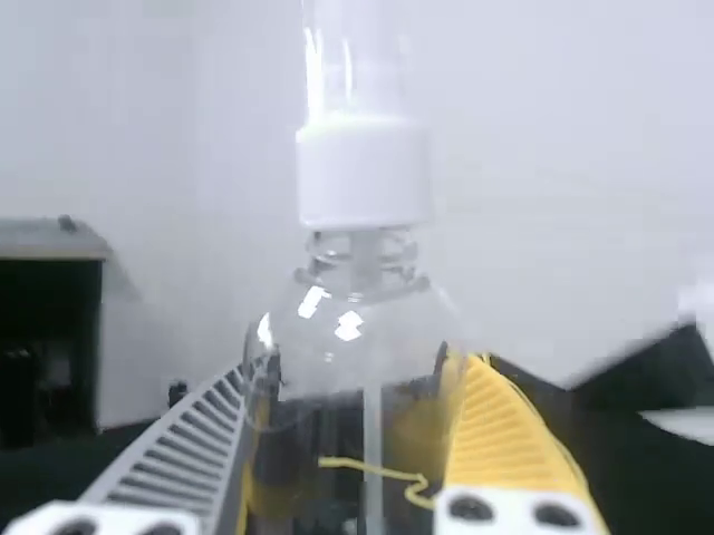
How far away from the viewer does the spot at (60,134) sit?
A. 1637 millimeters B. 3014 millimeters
A. 1637 millimeters
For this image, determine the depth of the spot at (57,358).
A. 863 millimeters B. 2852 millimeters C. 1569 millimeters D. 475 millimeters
C. 1569 millimeters
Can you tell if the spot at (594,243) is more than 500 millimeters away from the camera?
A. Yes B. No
A. Yes
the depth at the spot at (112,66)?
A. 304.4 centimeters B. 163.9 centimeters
B. 163.9 centimeters
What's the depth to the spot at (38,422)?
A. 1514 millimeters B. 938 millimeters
A. 1514 millimeters
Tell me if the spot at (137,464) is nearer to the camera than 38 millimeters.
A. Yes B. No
B. No
